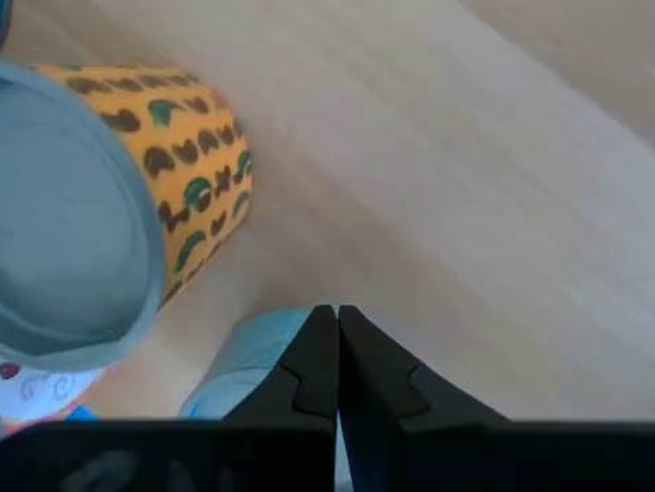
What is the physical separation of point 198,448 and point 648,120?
126 millimetres

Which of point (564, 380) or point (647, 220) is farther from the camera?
point (564, 380)

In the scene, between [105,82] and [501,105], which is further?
[501,105]

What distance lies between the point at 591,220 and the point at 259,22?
103 millimetres

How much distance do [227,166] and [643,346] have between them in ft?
0.42

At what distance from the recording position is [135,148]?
0.08 meters

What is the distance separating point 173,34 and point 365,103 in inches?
2.23

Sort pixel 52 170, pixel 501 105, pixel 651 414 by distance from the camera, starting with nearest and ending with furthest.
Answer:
pixel 52 170, pixel 501 105, pixel 651 414

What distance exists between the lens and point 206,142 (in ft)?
0.34

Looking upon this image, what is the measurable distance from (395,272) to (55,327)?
0.305ft

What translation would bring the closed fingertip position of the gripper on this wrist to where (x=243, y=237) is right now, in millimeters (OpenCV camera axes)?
(-30, -21, 32)

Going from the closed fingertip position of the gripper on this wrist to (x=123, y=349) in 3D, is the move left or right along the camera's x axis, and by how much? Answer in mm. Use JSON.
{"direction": "left", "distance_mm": 45}

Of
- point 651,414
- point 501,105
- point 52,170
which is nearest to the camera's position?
point 52,170

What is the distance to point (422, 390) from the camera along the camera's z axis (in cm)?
6.5

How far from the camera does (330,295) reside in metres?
0.14

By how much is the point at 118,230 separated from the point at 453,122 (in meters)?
0.09

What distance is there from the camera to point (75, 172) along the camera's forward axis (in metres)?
0.08

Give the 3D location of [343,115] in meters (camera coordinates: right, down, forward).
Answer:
(0.004, -0.036, 0.122)

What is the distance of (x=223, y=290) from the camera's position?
0.495 feet

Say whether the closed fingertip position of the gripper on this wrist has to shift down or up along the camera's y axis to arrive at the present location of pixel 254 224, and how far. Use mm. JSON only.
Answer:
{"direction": "up", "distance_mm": 25}

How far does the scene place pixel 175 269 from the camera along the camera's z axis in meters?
0.09

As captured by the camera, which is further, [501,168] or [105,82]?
[501,168]

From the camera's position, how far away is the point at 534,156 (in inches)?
4.67

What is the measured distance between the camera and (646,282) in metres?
0.13

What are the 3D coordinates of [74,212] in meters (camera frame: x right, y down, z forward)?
(-0.050, -0.007, 0.084)

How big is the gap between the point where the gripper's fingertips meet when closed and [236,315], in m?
0.06

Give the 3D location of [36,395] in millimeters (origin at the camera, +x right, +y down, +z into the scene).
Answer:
(-80, 41, 116)
